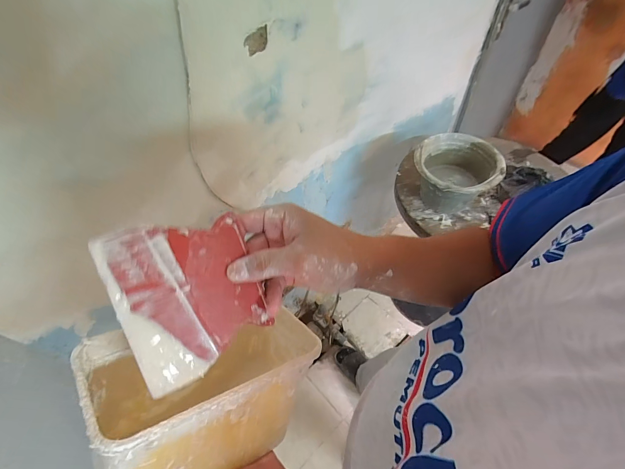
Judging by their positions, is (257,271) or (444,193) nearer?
(257,271)

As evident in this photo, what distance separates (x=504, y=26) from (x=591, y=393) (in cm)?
172.1

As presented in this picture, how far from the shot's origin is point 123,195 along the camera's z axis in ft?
2.31

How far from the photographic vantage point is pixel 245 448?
0.31 metres

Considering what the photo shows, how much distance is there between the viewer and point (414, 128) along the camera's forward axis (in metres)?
1.40

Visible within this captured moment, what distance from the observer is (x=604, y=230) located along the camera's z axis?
20.6 centimetres

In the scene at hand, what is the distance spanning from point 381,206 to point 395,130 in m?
0.49

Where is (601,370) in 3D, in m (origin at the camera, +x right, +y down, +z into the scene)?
(0.153, 0.072, 0.164)

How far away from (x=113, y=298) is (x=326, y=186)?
1010 mm

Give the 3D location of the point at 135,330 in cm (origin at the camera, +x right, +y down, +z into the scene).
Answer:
(-13.0, 7.1, 22.8)

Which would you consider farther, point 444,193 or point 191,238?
point 444,193

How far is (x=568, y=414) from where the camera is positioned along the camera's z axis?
0.554 ft

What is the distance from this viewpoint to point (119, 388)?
289 millimetres

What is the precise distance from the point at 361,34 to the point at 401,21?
213mm

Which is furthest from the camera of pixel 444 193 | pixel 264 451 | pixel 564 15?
pixel 564 15

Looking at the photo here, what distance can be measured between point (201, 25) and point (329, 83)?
1.290ft

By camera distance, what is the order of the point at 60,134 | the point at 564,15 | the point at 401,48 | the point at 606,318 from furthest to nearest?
the point at 564,15
the point at 401,48
the point at 60,134
the point at 606,318

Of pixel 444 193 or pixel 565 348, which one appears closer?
pixel 565 348

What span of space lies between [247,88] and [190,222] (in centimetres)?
37.4

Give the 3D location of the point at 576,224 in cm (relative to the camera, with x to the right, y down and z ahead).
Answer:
(19.8, -0.8, 23.3)

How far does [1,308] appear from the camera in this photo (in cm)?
60.3

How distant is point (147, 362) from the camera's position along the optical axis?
0.755 feet

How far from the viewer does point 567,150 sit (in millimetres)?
1797
